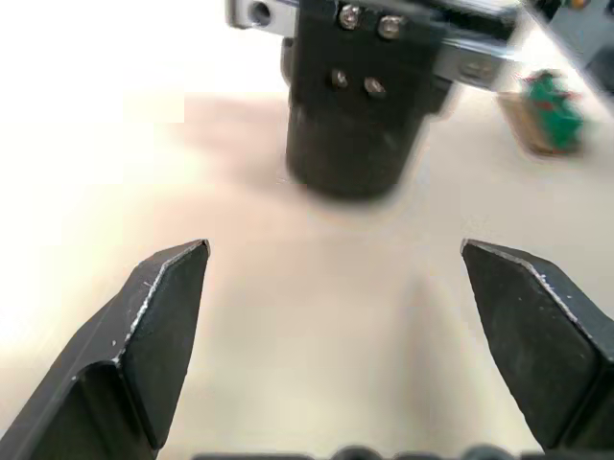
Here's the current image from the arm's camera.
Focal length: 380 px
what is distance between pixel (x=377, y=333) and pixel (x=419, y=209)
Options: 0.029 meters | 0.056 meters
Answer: 0.056 meters
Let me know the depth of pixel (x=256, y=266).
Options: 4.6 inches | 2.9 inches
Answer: 4.6 inches
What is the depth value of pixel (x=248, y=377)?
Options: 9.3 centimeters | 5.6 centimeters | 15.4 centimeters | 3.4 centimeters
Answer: 9.3 centimeters
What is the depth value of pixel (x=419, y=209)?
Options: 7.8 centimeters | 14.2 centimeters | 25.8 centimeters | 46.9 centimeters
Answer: 14.2 centimeters
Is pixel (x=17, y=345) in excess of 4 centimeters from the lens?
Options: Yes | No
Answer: Yes
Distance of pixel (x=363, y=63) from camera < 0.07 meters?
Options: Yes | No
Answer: No
